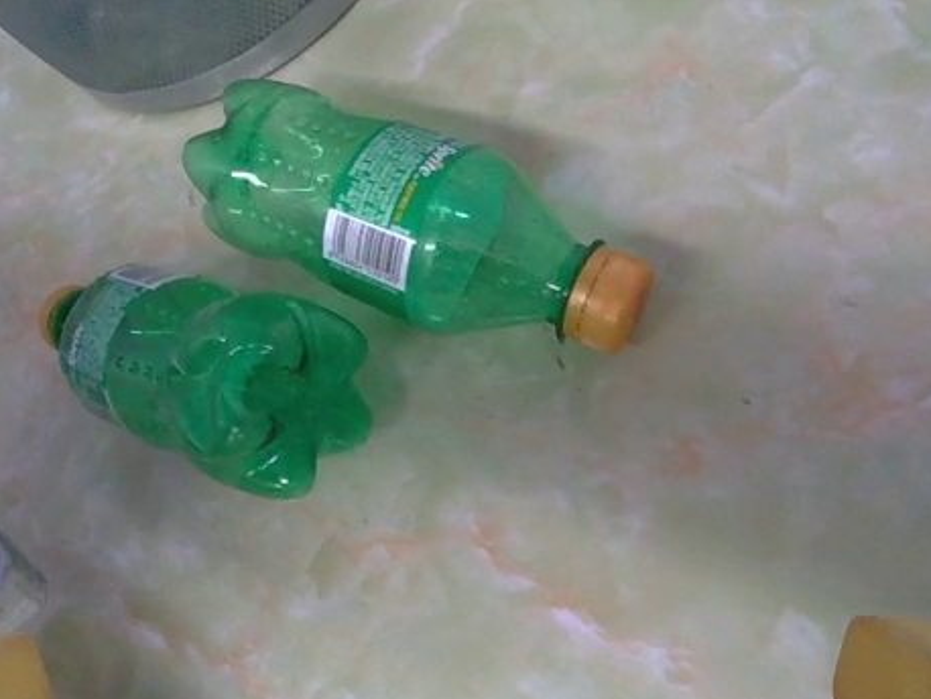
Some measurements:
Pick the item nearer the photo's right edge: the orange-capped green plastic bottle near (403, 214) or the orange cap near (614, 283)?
the orange cap
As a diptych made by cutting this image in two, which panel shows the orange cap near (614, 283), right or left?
right
